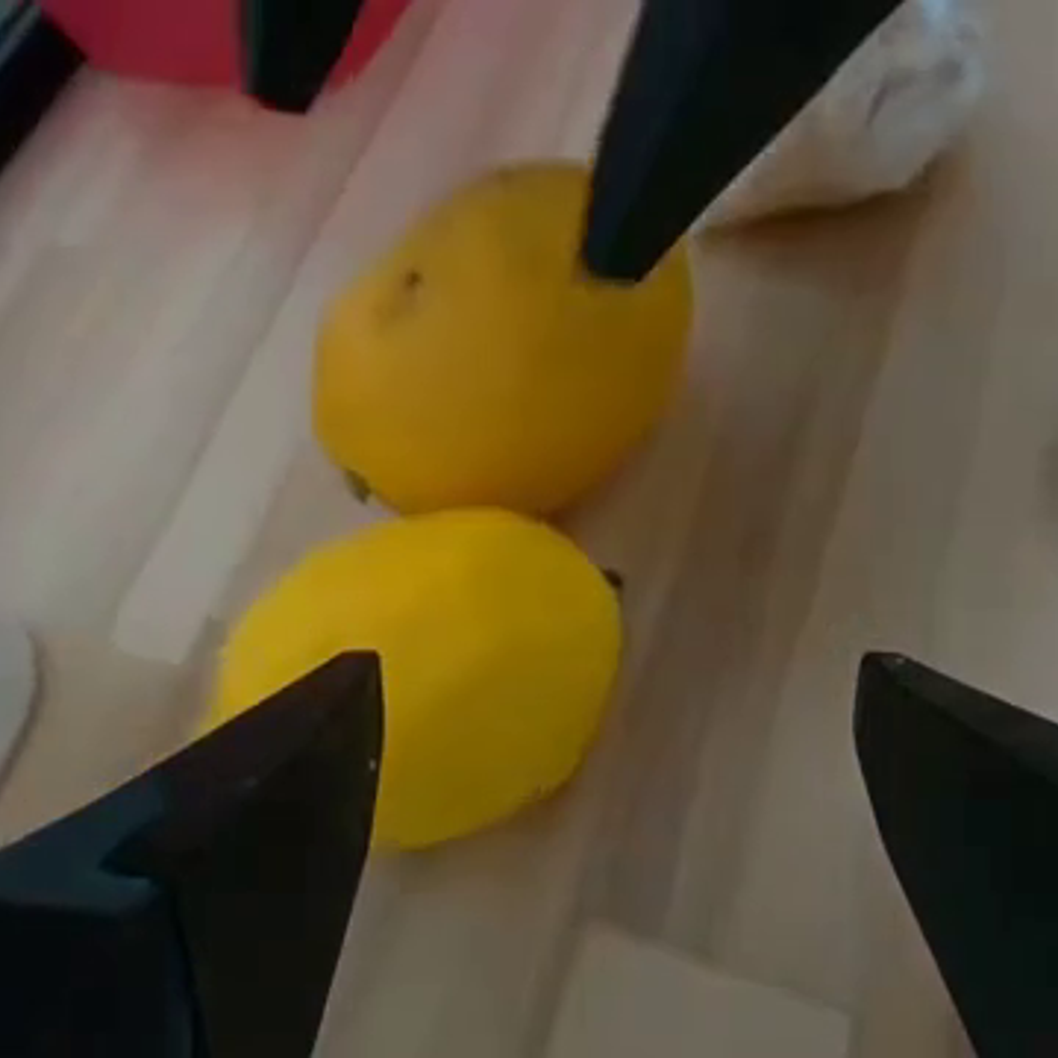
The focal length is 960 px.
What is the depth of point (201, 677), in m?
0.199
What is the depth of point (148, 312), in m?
0.258
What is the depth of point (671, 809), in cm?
16.1
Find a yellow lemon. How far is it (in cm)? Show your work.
Location: (465, 592)
Endpoints: (298, 568), (574, 762)
Apparent span = sqrt((574 - 298)^2 + (762 - 568)^2) = 337 px
Real span ≈ 5.4 cm
Depth = focal length * real span / apparent span = 960 * 5.4 / 337 = 15.4 cm
